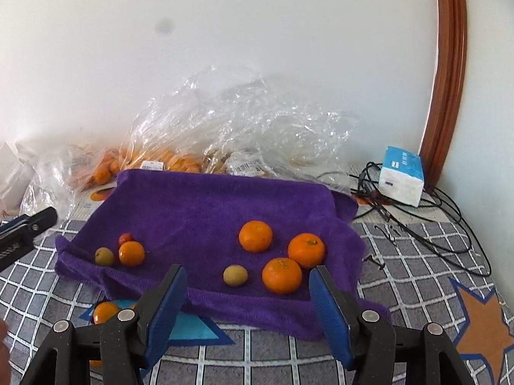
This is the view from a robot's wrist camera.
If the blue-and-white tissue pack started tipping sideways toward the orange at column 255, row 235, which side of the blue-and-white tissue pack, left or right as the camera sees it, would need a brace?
Left

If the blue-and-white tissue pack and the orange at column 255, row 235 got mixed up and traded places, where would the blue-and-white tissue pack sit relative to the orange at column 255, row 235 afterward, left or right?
Left

